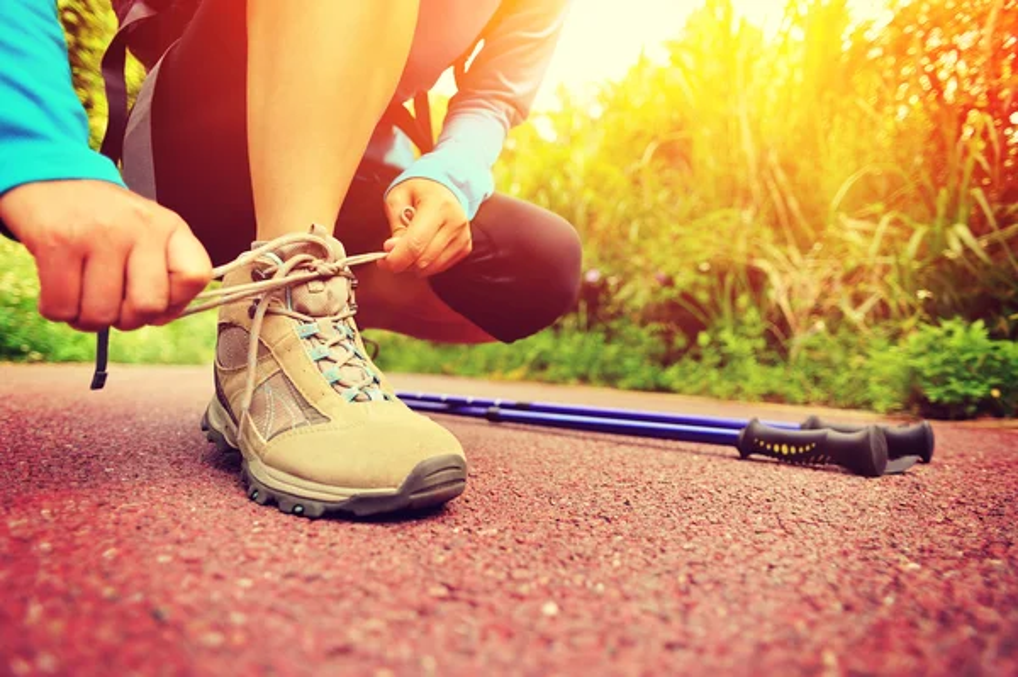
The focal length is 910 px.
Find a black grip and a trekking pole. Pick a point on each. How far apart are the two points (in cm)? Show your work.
Black grip: at (818, 447), depth: about 76.3 cm
Trekking pole: at (896, 433), depth: about 78.5 cm
Offset across the image: about 7.5 cm
Depth offset = 78.5 - 76.3 = 2.2 cm
Straight-line distance = sqrt(offset across the image^2 + depth offset^2) = sqrt(7.5^2 + 2.2^2) = 7.8 cm
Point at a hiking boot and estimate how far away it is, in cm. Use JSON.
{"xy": [318, 392], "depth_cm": 59.1}
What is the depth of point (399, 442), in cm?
55.3
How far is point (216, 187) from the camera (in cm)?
78.1
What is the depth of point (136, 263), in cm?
47.8
